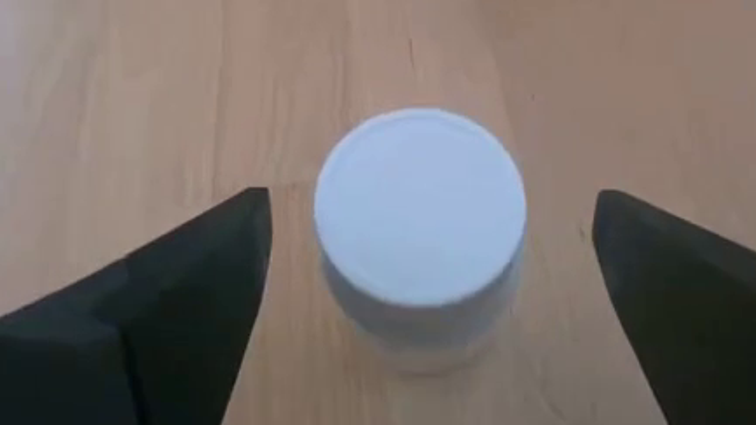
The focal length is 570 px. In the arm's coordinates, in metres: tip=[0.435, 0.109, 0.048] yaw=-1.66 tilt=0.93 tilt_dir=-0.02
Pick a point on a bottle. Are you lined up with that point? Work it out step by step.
Bottle: at (421, 235)
Going straight down, the gripper lands at: (436, 227)
Error right in the picture ≈ -0.002 m
Error up in the picture ≈ -0.008 m
Picture right, in the arm's axes = (cos(yaw), sin(yaw)) = (cos(-1.66), sin(-1.66)) = (-0.089, -0.996)
Picture up, in the arm's axes = (-sin(yaw), cos(yaw)) = (0.996, -0.089)
Move = error right * picture right + error up * picture up = -0.002 * (-0.089, -0.996) + (-0.008) * (0.996, -0.089) = (-0.008, 0.003) m
Goal = tip + move = (0.435, 0.109) + (-0.008, 0.003) = (0.427, 0.112) m
Distance to move = sqrt((-0.008)^2 + 0.003^2) = 0.009 m
Lined up (within 0.02 m)? 0.009 < 0.02, so yes
